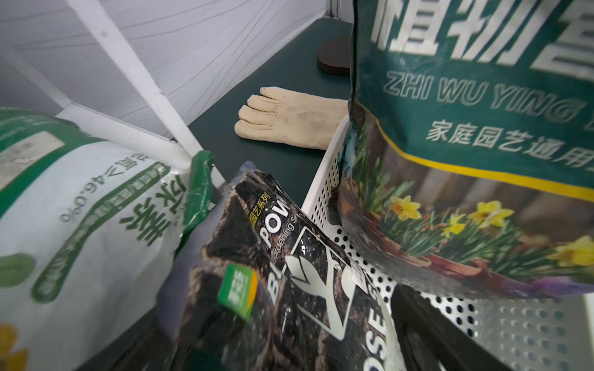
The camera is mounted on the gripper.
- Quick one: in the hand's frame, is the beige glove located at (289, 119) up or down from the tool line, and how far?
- Up by 0.7 centimeters
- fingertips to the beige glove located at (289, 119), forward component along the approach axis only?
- 33.4 centimeters
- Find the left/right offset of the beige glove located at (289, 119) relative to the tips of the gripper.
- Left by 0.8 centimeters
